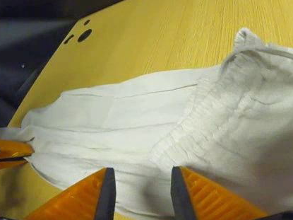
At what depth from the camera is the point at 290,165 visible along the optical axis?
0.15m

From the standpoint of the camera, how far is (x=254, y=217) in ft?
0.28

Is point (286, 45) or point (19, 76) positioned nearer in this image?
point (286, 45)

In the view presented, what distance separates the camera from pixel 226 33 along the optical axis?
283mm

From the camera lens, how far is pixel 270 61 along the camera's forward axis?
19.0 centimetres

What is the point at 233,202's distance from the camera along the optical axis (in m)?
0.10

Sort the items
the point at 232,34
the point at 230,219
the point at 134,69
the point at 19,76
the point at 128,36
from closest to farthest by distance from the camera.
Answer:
the point at 230,219 → the point at 232,34 → the point at 134,69 → the point at 128,36 → the point at 19,76

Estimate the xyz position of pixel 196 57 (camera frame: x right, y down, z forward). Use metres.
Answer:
(0.070, -0.079, 0.296)

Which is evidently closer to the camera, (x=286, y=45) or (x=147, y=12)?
(x=286, y=45)

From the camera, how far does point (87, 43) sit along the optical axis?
52.3 cm

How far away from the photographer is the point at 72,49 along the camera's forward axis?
0.56 metres

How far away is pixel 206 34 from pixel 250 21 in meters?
0.07

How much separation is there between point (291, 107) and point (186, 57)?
6.99 inches

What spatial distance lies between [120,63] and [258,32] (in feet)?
0.78

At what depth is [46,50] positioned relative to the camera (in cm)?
76.0

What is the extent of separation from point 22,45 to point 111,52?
51.3 centimetres

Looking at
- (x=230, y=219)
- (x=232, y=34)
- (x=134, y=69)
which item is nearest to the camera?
(x=230, y=219)

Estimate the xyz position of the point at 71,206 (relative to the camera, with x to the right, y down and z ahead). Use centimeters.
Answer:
(-3.6, 5.7, 10.1)

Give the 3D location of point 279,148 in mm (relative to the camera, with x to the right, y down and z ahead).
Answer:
(106, 40, 157)

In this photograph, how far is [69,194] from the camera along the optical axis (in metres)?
0.11

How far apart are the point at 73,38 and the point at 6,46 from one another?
1.104 feet

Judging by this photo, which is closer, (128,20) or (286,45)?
(286,45)

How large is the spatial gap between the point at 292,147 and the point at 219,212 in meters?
0.10
